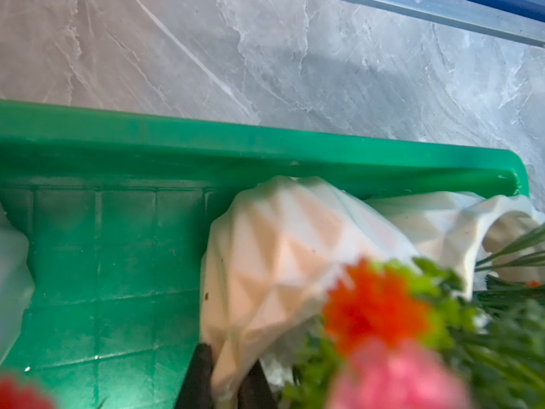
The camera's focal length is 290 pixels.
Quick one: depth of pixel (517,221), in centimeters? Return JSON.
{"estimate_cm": 16.3}
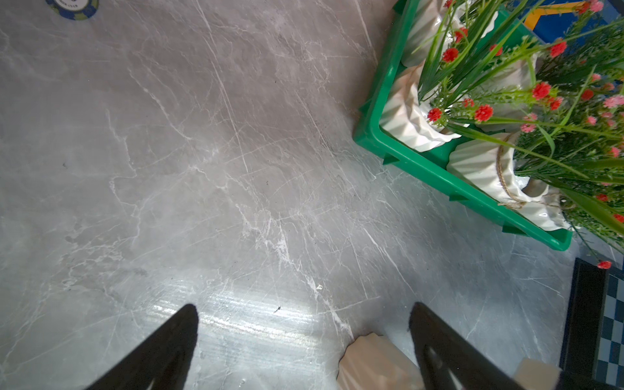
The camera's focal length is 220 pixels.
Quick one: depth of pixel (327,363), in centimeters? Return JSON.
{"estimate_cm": 27.3}
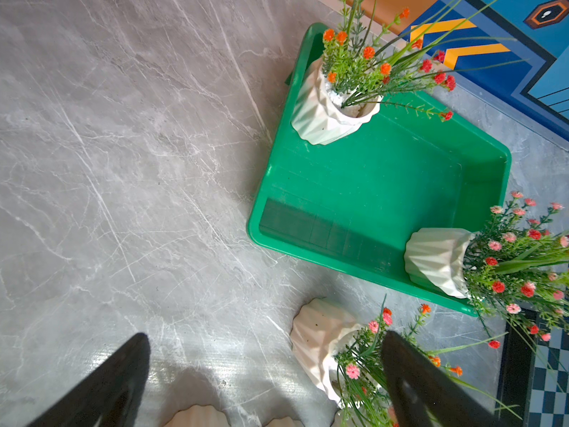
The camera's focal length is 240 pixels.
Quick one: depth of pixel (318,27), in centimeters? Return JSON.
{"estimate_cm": 27.4}
